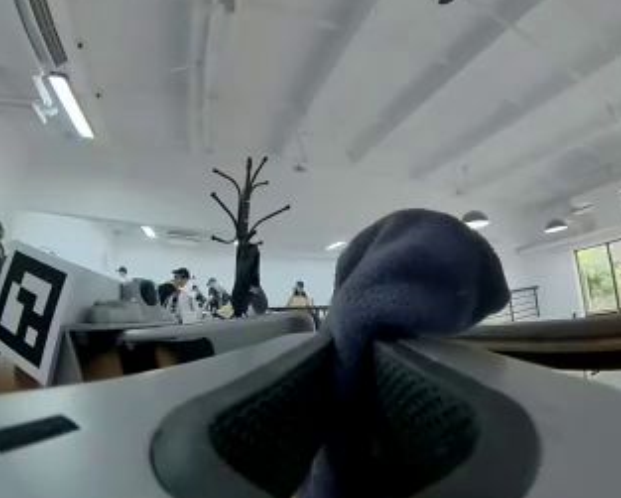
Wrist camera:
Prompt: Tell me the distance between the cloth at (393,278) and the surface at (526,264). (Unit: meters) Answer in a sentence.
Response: I get 7.95 metres.

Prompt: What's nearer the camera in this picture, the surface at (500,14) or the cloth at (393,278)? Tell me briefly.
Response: The cloth at (393,278), by the look of it.

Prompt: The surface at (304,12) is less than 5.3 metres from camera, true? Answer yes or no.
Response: yes

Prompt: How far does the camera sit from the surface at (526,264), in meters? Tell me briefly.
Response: Estimated at 6.19 metres.

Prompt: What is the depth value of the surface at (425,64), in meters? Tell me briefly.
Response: Somewhere near 3.40 metres.

